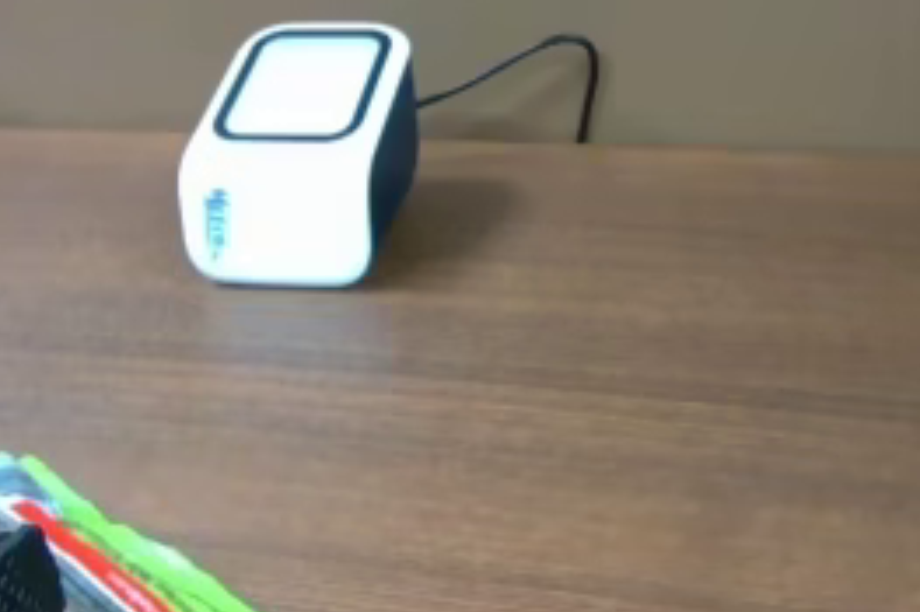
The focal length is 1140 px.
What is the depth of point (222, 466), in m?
0.402
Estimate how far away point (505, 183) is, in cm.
60.3
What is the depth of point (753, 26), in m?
0.604
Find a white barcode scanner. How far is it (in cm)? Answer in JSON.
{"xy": [302, 155], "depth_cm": 49.7}
